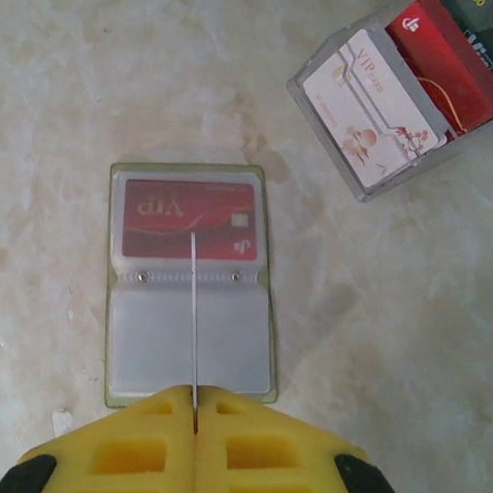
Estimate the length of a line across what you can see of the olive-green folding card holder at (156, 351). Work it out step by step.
Physical span ~ 10.4 cm
Edges: (108, 285), (270, 285)
Span in pixels = 270 - 108 = 162 px
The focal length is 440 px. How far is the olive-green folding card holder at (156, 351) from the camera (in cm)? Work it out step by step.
Depth = focal length * physical span / span in pixels = 440 * 10.4 / 162 = 28.2 cm
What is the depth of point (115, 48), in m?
0.322
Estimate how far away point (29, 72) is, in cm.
31.1
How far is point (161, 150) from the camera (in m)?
0.305
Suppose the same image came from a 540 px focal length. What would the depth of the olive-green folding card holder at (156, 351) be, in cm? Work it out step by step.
Depth = focal length * physical span / span in pixels = 540 * 10.4 / 162 = 34.7 cm
